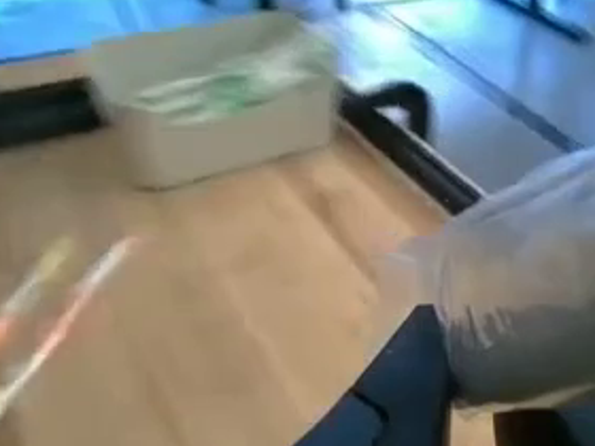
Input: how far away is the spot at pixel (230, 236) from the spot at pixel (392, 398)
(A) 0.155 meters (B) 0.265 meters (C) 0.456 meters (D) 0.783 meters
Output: C
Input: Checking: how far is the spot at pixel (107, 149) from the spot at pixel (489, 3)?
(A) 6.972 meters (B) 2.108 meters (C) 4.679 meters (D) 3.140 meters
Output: D
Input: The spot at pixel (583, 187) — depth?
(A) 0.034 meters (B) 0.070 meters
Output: B
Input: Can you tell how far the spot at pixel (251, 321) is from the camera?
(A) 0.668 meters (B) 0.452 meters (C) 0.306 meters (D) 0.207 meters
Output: B
